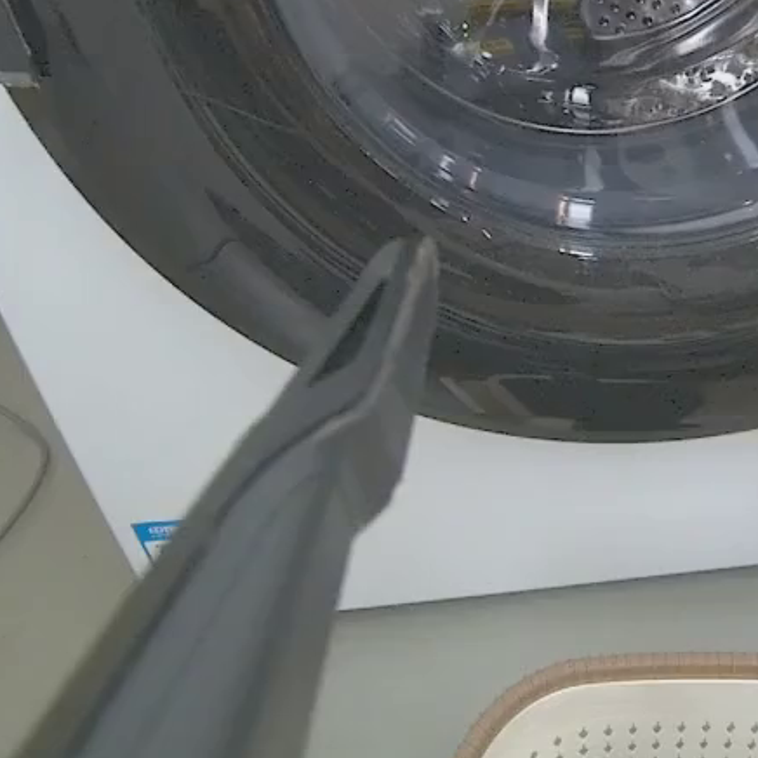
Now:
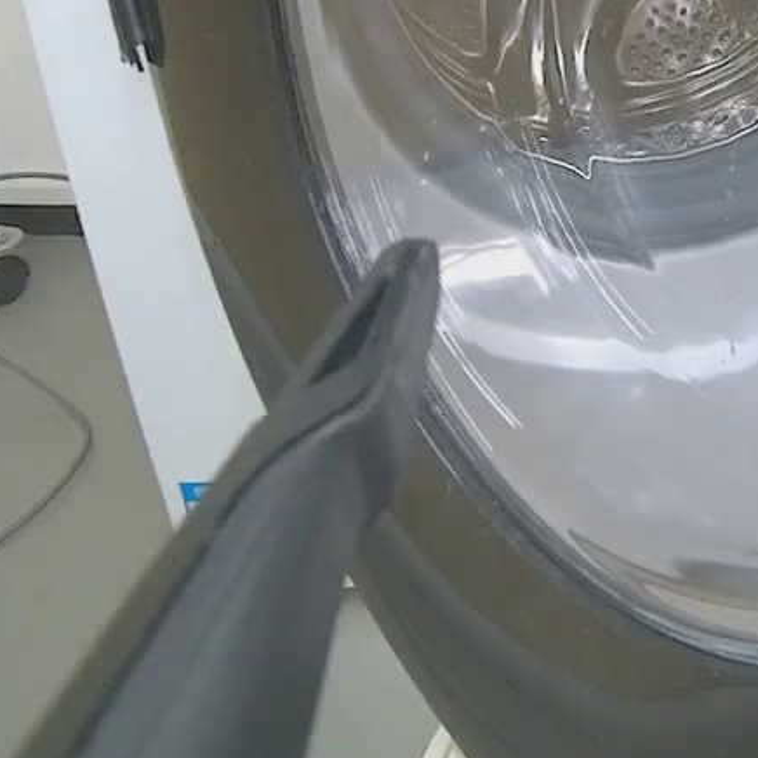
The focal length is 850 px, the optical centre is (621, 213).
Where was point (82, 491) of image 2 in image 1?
[40, 520]
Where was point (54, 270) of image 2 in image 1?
out of view
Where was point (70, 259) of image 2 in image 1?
hidden
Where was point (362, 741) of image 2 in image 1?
out of view
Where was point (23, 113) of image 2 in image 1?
out of view
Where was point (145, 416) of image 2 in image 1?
[80, 460]
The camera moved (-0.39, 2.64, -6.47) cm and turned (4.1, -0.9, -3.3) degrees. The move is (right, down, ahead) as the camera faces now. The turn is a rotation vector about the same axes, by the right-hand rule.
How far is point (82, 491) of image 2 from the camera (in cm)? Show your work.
Same point in image 1: (40, 520)
Lens distortion: too large to triangulate
Depth ≈ 71.9 cm
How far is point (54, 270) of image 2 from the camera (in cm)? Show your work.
Same point in image 1: out of view, so can't triangulate
Depth ≈ 99.2 cm
